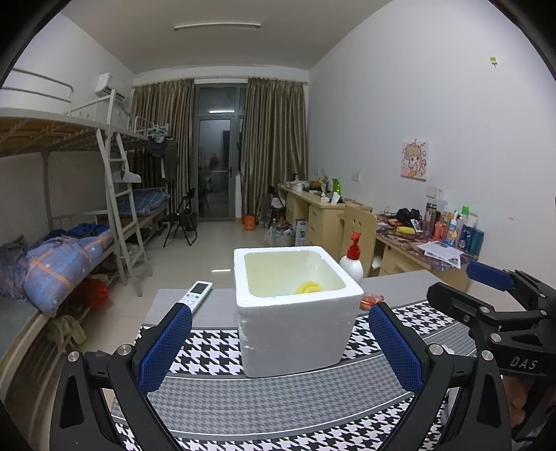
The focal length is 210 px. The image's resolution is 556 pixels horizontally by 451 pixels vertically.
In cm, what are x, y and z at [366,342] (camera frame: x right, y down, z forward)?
(17.7, 20.7, 37.6)

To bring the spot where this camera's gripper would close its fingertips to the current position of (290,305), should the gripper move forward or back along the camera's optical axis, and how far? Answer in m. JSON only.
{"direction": "forward", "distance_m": 0.120}

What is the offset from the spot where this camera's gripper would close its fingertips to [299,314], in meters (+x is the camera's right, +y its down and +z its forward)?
(0.025, 0.058, 0.128)

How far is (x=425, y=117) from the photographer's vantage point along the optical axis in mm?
1139

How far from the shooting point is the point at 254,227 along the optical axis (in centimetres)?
353.8

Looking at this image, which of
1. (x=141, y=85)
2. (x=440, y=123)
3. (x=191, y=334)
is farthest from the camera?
(x=141, y=85)

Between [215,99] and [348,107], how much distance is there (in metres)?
2.436

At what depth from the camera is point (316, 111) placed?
123.77 inches

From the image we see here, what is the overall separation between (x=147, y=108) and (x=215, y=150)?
162.5cm

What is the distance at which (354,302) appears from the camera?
27.4 centimetres

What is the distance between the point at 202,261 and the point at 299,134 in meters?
2.790

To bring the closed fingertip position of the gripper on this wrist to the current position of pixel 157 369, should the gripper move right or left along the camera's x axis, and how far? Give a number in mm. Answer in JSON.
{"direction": "left", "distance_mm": 50}

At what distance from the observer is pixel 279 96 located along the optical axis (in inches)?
127.37

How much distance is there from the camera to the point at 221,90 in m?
3.123

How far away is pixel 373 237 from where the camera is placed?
1.135 m

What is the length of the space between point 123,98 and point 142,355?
4.175 metres

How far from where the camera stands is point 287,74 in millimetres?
3100

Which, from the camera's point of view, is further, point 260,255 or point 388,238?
point 388,238

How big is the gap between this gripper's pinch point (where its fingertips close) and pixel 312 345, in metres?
0.204

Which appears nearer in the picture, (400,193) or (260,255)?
(260,255)

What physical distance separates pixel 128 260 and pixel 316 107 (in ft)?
11.517

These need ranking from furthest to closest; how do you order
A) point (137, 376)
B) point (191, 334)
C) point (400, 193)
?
point (400, 193), point (191, 334), point (137, 376)

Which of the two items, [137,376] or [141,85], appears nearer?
[137,376]

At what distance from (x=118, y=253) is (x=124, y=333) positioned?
30.73 inches

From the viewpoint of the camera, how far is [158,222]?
9.851 ft

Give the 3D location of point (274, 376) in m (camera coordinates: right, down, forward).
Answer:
(-0.008, 0.225, 0.306)

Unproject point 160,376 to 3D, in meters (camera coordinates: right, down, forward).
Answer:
(-0.050, 0.057, 0.066)
